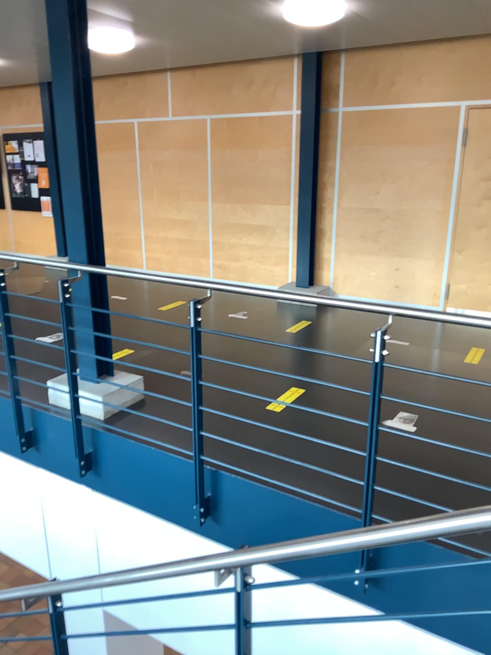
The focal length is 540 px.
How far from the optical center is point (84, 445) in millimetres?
3324

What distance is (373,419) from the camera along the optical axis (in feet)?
7.00

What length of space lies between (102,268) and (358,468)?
172 centimetres

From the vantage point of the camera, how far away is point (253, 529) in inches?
107

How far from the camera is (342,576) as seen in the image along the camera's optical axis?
8.38 feet

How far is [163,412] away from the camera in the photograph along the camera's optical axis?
3.38 metres

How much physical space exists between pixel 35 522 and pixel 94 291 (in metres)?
1.77

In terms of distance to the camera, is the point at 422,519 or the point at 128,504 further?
the point at 128,504

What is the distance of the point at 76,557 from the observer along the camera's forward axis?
3641mm

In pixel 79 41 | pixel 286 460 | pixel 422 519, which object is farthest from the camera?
pixel 79 41

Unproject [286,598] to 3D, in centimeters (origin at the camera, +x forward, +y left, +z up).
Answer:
(254, -20, -132)

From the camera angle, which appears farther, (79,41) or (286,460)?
(79,41)

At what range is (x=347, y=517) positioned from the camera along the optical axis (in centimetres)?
247

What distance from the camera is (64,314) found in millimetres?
2973

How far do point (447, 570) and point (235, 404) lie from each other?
1630mm

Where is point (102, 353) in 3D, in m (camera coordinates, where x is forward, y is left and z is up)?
(3.25, 0.86, -0.20)

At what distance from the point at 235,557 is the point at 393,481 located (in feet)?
4.57

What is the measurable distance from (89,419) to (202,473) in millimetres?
843

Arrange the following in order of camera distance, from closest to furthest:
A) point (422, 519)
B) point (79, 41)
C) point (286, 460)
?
point (422, 519) < point (286, 460) < point (79, 41)

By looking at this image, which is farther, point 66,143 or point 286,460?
point 66,143

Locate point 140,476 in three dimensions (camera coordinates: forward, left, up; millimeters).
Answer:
(3100, 600, -899)

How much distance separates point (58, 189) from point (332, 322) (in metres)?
2.56

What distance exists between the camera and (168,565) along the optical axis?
1516 millimetres
